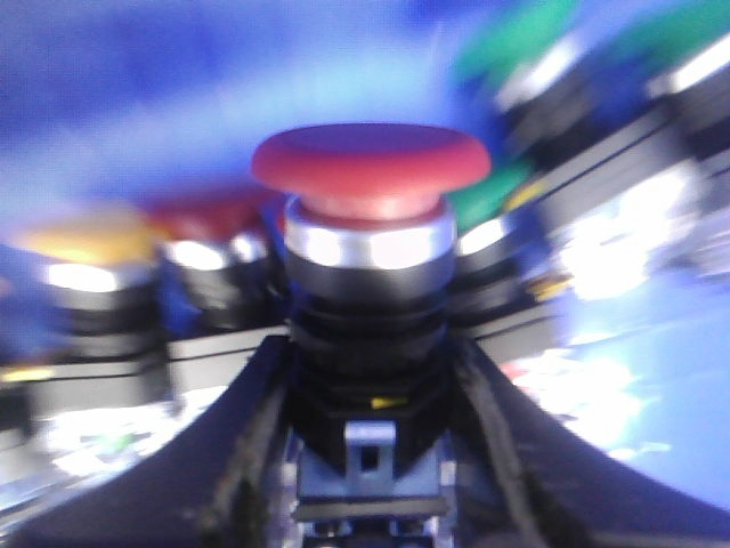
Q: Based on this photo, what's the distance between pixel (705, 200) and the red button at (371, 171)? A rough figure will do.
A: approximately 12 cm
Q: Estimate depth: pixel (424, 283). A rough figure will do.
A: approximately 10 cm
